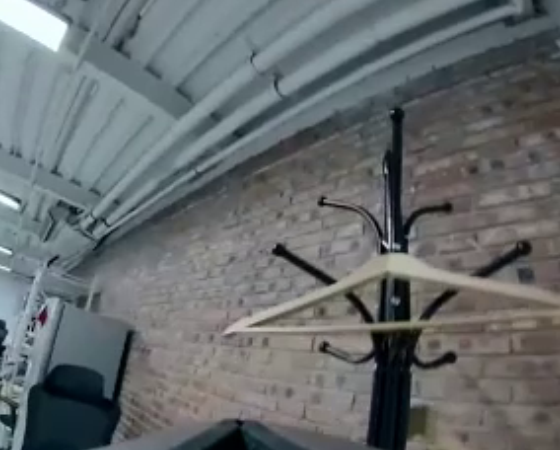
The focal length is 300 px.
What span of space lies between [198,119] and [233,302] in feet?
3.135

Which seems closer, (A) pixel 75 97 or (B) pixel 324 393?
(B) pixel 324 393

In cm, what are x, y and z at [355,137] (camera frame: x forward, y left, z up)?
(127.4, -32.3, 37.5)

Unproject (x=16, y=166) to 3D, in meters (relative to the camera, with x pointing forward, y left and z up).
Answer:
(2.426, 2.660, 0.722)

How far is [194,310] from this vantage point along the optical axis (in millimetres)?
1493

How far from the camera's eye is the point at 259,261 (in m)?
1.321

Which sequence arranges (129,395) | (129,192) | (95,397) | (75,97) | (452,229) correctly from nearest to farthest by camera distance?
(452,229), (95,397), (129,395), (75,97), (129,192)

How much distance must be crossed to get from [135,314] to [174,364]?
77.6 centimetres

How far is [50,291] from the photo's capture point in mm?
2513

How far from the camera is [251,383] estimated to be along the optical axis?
103.3 centimetres

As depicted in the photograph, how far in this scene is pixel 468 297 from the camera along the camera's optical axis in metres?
0.722

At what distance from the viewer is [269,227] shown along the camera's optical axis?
1.381 meters

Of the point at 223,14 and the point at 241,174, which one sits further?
the point at 241,174

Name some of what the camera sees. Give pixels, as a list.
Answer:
- hanger [312,300]

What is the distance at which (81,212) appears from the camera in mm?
3259

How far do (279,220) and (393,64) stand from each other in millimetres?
806

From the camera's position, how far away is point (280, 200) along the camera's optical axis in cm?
141.3

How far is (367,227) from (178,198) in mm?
1688
